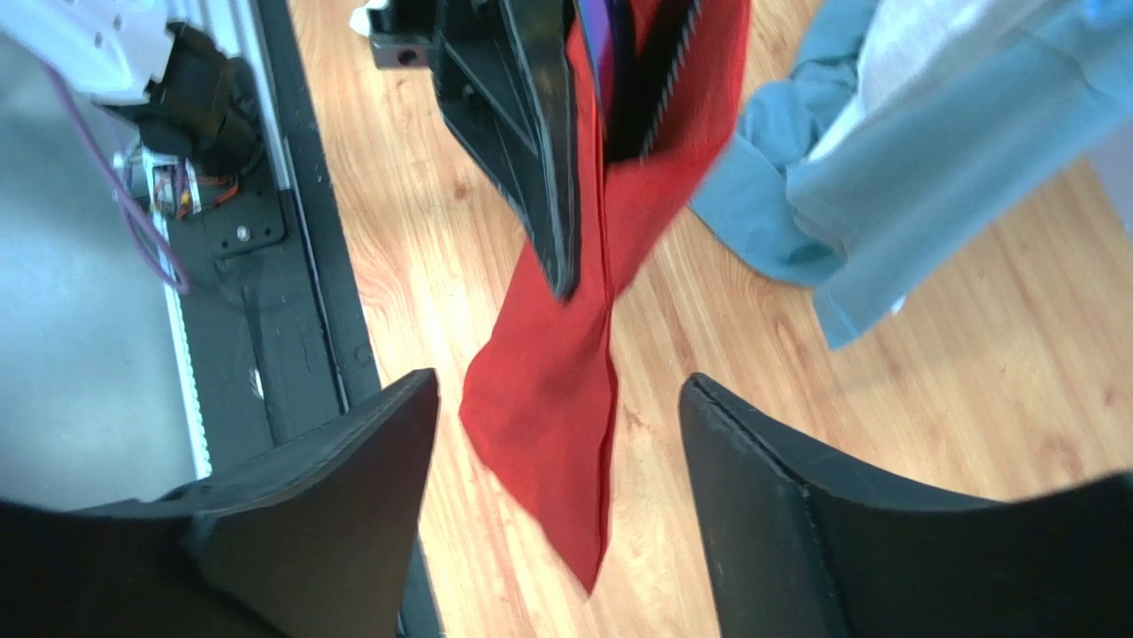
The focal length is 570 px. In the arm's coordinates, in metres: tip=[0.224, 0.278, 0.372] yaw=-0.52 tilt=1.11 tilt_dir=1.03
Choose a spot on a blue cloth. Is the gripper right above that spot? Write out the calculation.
Blue cloth: pixel (865, 174)
Spot straight below the gripper: (554, 392)
Error right in the picture ≈ 0.199 m
Error up in the picture ≈ 0.151 m
Picture right, in the arm's axes = (cos(yaw), sin(yaw)) = (cos(-0.52), sin(-0.52)) = (0.868, -0.497)
Picture up, in the arm's axes = (-sin(yaw), cos(yaw)) = (0.497, 0.868)
Move = error right · picture right + error up · picture up = 0.199 · (0.868, -0.497) + 0.151 · (0.497, 0.868) = (0.248, 0.032) m
Target = tip + move = (0.224, 0.278) + (0.248, 0.032) = (0.472, 0.310) m
Length of the move = √(0.248² + 0.032²) = 0.250 m
Lined up (within 0.02 m)? 0.250 ≥ 0.02, so no
